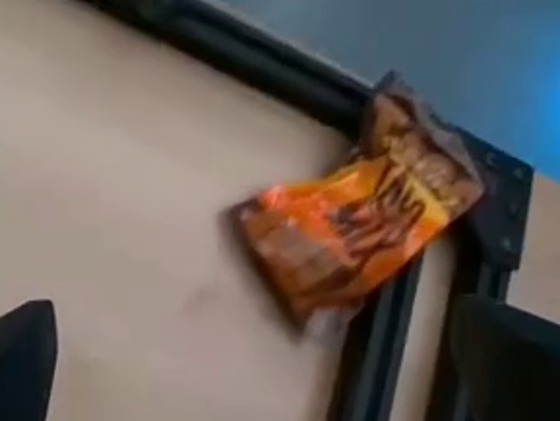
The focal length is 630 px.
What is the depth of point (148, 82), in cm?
30.0
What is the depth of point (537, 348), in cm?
8.5
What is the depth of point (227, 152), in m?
0.31
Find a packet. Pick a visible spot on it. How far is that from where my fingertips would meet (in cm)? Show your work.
Where the fingertips would meet: pixel (251, 333), depth ≈ 10.9 cm
Packet: pixel (365, 222), depth ≈ 29.4 cm
Forward = object depth - fingertip depth = 29.4 - 10.9 = 18.5 cm
Right of the fingertips ≈ 7.1 cm
Down from the fingertips ≈ -2.0 cm
Total distance = √(forward² + right² + down²) = √(18.5² + 7.1² + (-2.0)²) = 19.9 cm
